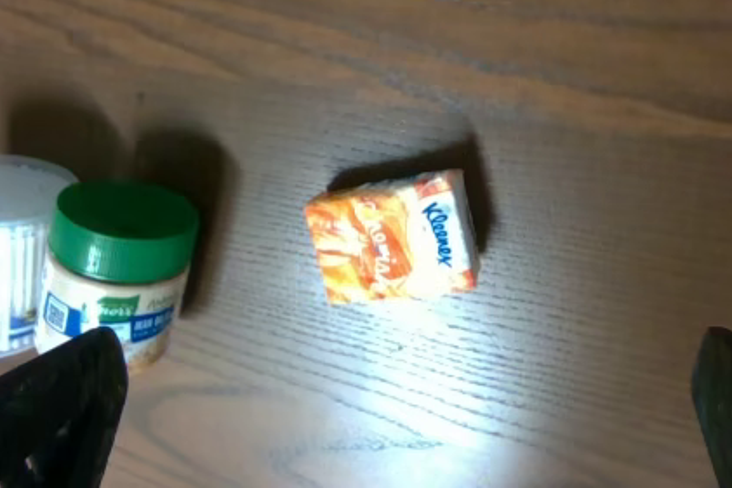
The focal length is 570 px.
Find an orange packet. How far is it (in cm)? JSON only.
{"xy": [393, 237], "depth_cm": 25.0}
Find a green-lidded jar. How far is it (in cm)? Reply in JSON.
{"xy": [122, 235], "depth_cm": 25.3}
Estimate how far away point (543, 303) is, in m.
0.273
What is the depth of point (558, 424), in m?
0.286
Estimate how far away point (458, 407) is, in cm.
29.8
